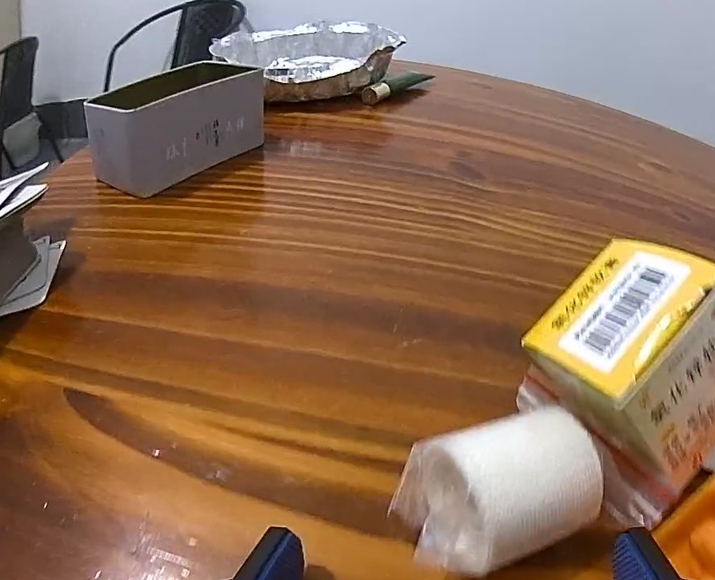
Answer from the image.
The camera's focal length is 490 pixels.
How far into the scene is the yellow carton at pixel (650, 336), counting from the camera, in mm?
Maybe 97 mm.

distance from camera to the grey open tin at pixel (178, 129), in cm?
It's roughly 28.3 cm from the lens.

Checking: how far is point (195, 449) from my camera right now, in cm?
The camera is 14.9 cm from point (195, 449).

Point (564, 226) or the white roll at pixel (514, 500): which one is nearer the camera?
It's the white roll at pixel (514, 500).

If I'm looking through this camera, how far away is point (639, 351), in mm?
Close to 97 mm.

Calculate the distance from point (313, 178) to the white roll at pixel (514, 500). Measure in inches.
Straight line: 9.6 in.

